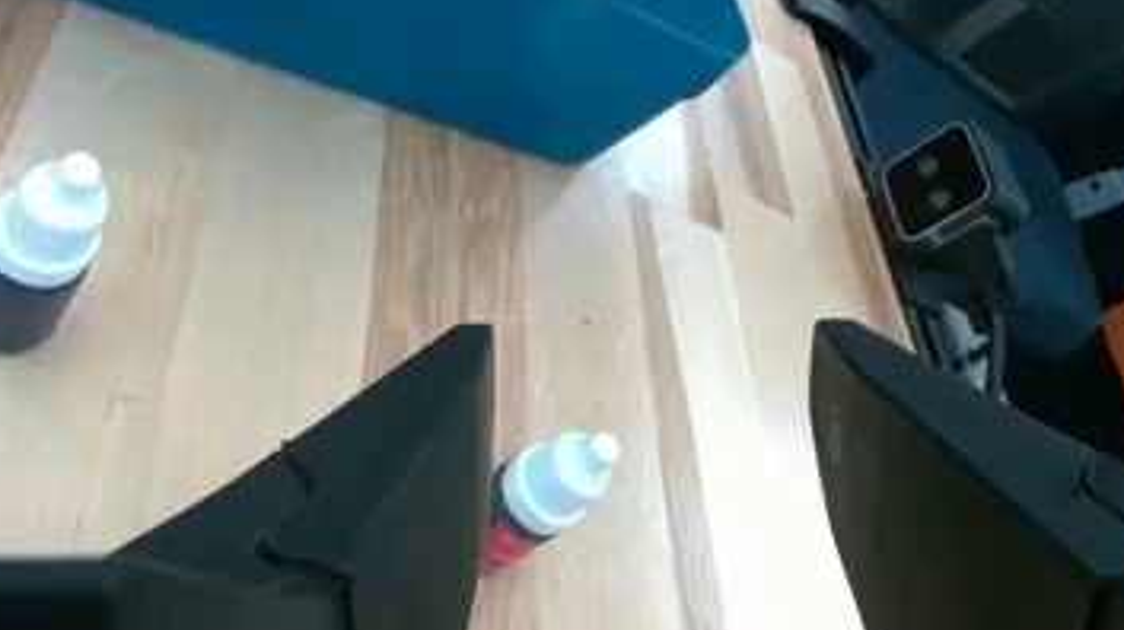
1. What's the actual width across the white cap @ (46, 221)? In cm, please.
1.7 cm
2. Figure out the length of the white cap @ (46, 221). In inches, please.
1.0 in
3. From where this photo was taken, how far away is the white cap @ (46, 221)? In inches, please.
6.8 in
